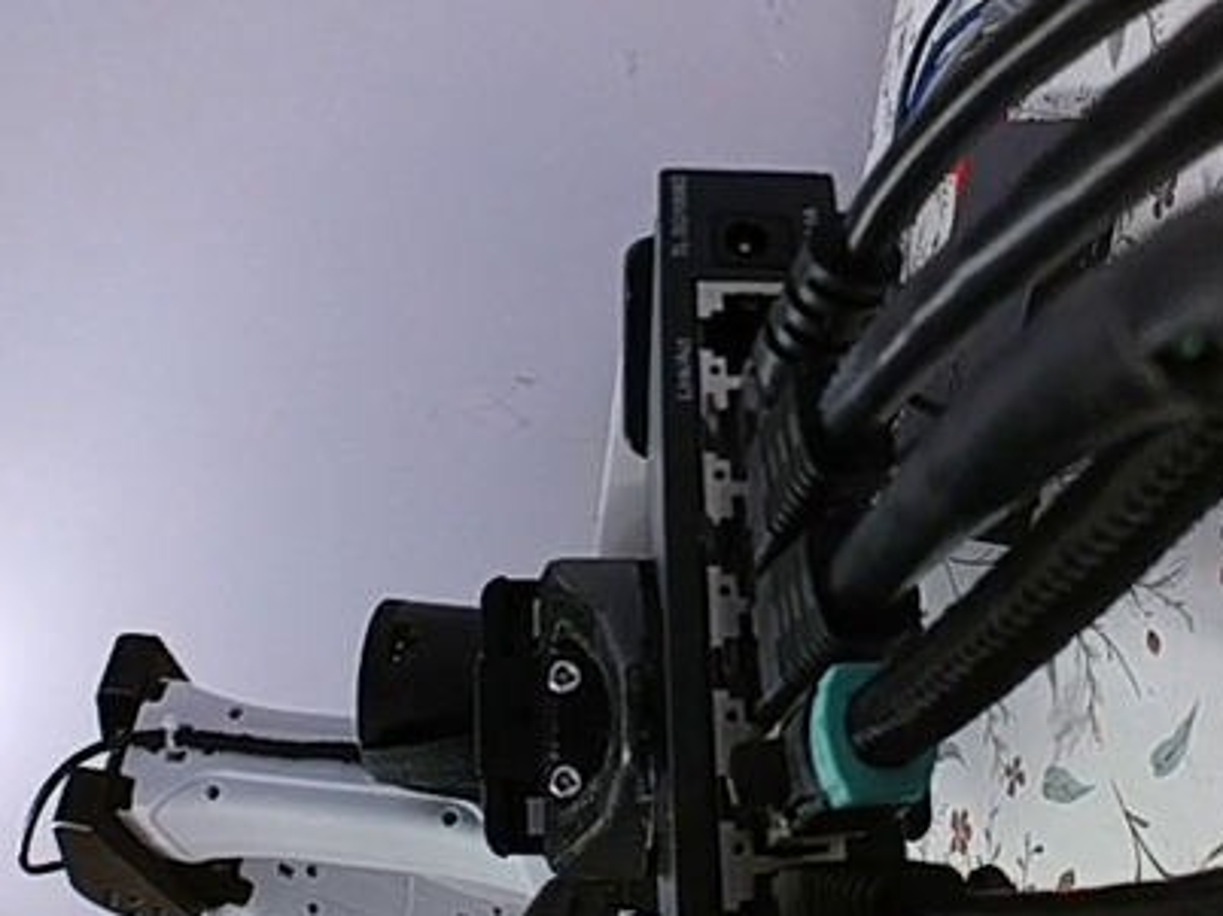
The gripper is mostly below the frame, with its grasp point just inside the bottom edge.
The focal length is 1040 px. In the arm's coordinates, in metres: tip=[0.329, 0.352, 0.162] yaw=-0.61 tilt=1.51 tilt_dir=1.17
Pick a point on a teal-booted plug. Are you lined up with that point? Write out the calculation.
Teal-booted plug: pixel (853, 783)
Going straight down, the gripper lands at: (773, 913)
Error right in the image ~ 0.031 m
Error up in the image ~ -0.002 m
Image right, in the arm's axes = (cos(yaw), sin(yaw)) = (cos(-0.61), sin(-0.61)) = (0.820, -0.573)
Image up, in the arm's axes = (-sin(yaw), cos(yaw)) = (0.573, 0.820)
Move = error right * image right + error up * image up = 0.031 * (0.820, -0.573) + (-0.002) * (0.573, 0.820) = (0.024, -0.019) m
Target = tip + move = (0.329, 0.352) + (0.024, -0.019) = (0.353, 0.333) m
Length of the move = sqrt(0.024**2 + (-0.019)**2) = 0.031 m
Lined up (within 0.02 m)? 0.031 >= 0.02, so no
